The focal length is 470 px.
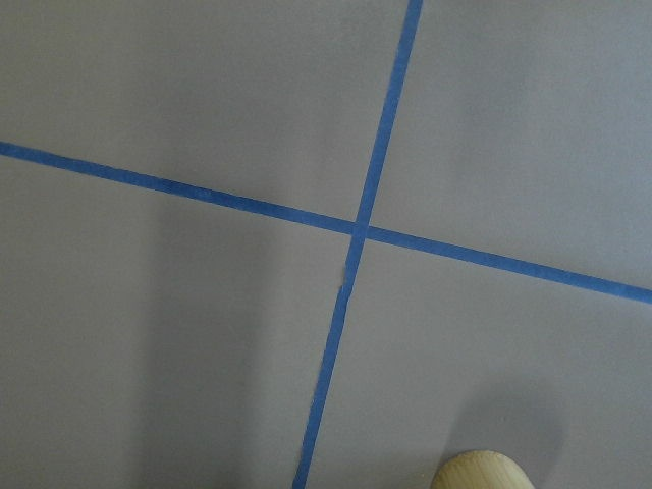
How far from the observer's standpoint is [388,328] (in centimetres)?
36.3

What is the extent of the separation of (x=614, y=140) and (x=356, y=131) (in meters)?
0.19

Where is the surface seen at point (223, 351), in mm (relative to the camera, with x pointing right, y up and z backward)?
(-81, -85, -366)

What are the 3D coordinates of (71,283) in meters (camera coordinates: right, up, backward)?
(-0.196, -0.031, -0.362)

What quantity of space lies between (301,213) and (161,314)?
0.13m

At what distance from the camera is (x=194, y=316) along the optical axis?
1.193 feet

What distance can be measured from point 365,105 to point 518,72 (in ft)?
0.37

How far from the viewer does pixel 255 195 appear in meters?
0.35

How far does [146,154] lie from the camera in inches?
13.85

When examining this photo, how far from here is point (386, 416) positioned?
0.37 metres

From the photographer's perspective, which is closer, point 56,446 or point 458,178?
point 458,178

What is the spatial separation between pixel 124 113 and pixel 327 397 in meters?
0.27

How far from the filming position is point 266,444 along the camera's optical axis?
374 millimetres

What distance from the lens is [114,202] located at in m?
0.35

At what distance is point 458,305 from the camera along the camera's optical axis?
1.182 feet

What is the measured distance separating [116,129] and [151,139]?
0.087 feet

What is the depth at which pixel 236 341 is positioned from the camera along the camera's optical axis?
365 mm

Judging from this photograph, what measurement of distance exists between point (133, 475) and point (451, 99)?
1.257 ft

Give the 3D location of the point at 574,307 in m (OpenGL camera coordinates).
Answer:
(0.188, -0.049, -0.359)

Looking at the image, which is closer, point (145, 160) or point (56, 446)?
point (145, 160)

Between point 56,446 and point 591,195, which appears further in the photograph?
point 56,446
